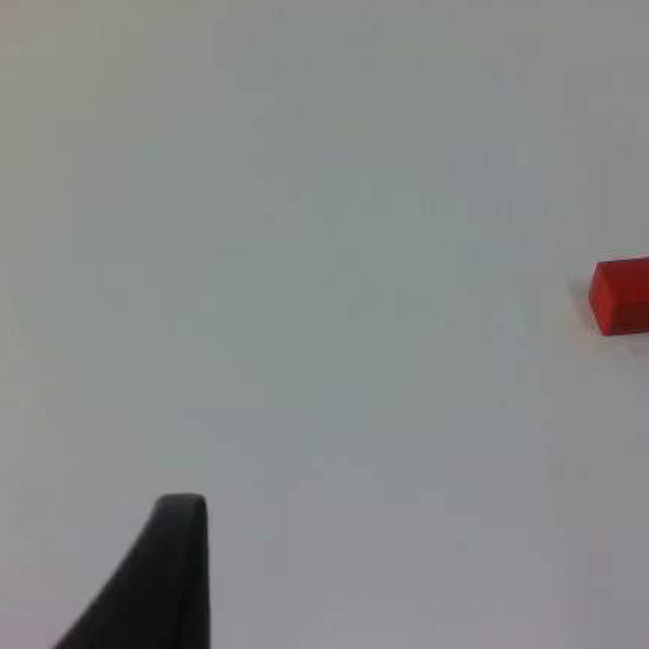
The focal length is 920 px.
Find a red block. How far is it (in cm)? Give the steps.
Position in the image: (630, 298)
Endpoints: (626, 260), (634, 332)
Apparent size = sqrt((634 - 626)^2 + (332 - 260)^2) = 72 px
Real size: about 3.8 cm
Distance = focal length * real size / apparent size = 920 * 3.8 / 72 = 48.6 cm
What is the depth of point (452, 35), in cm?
68.0
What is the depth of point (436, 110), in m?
0.626
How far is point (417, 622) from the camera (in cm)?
40.2
